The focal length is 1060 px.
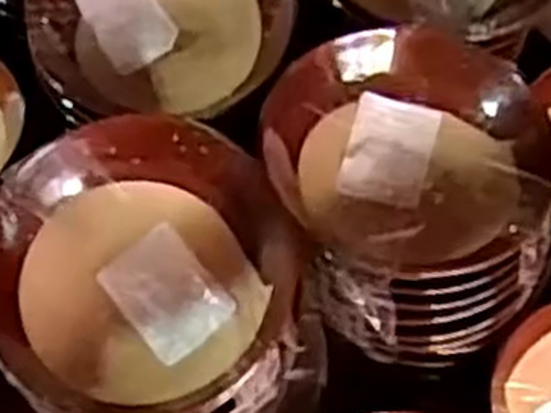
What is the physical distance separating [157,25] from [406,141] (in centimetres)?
17.8

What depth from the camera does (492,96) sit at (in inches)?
23.32

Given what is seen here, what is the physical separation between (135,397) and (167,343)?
44mm

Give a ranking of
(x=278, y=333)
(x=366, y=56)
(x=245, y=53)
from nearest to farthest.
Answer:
(x=278, y=333) → (x=366, y=56) → (x=245, y=53)

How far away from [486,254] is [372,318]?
7.1cm

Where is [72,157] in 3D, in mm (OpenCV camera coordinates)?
(-107, -26, 554)

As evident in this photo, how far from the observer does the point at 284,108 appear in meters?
0.59

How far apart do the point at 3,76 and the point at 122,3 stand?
3.81 inches

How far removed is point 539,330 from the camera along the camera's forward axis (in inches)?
25.81

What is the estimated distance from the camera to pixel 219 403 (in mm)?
515

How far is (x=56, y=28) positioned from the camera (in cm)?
63.2

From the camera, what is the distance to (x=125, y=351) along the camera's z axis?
0.54 m

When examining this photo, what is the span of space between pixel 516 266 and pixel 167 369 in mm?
197

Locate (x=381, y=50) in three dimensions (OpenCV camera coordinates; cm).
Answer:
(5.8, -8.5, 58.2)

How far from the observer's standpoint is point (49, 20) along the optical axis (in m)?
0.63

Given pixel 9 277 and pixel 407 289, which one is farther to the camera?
pixel 407 289

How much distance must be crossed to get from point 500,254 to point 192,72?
0.23 metres

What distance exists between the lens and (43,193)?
0.55 metres

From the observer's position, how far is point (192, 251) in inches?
22.46

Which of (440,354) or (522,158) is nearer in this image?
(522,158)

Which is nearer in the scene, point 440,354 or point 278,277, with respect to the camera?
point 278,277

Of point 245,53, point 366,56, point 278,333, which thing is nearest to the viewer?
point 278,333

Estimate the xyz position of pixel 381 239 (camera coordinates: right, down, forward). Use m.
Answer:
(0.055, 0.017, 0.549)
